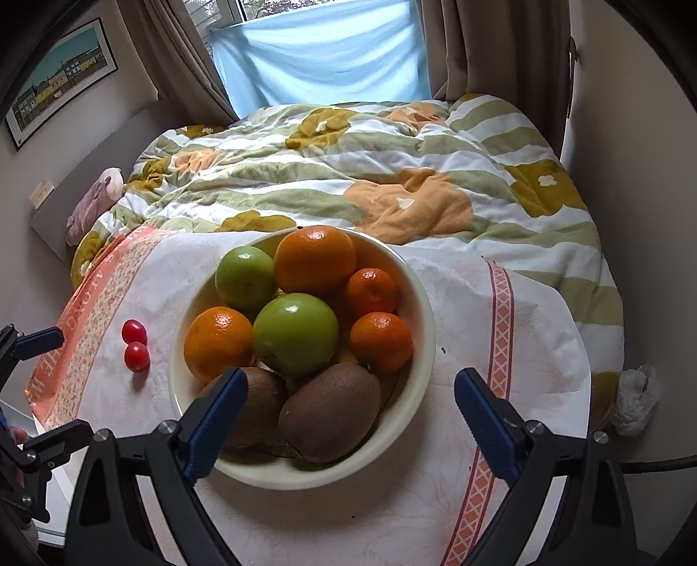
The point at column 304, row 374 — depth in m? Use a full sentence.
The point at column 304, row 374 is at a depth of 0.150 m.
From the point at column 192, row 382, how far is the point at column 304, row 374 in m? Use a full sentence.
A straight line from the point at column 192, row 382 to the point at column 304, row 374 would be 0.104 m long.
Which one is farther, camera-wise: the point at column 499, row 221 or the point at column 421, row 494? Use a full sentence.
Of the point at column 499, row 221 and the point at column 421, row 494, the more remote from the camera is the point at column 499, row 221.
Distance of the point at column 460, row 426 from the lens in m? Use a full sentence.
The point at column 460, row 426 appears at a camera distance of 0.148 m.
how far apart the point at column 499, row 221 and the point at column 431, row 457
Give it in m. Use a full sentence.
Measured point to point, the point at column 499, row 221 and the point at column 431, row 457 are 0.474 m apart.
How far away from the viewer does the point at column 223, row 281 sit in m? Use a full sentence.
The point at column 223, row 281 has a depth from the camera of 0.191 m.
